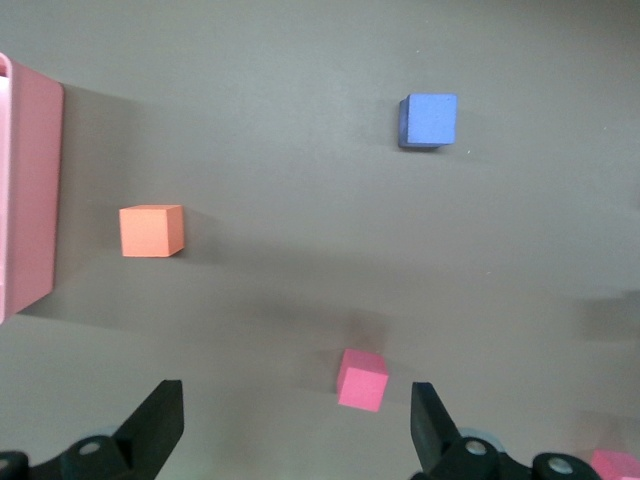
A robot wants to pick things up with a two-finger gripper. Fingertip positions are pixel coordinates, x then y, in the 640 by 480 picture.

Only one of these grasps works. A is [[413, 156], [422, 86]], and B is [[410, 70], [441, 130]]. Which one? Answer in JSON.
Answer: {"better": "A", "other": "finger_hits_object"}

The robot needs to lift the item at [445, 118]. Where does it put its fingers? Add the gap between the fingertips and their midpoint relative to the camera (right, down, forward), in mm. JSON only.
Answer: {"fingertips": [[420, 155], [432, 87]], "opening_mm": 87, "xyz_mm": [135, -160, 505]}

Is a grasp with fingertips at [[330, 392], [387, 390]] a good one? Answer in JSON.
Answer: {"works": true}

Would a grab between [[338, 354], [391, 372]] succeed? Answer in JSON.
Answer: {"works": true}

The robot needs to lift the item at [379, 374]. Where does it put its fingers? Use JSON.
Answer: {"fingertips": [[332, 373], [388, 384]]}

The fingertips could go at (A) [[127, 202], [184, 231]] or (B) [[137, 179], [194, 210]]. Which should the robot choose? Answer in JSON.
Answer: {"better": "A", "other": "slips"}

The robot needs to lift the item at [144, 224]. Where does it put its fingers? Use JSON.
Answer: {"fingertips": [[135, 201], [172, 258]]}

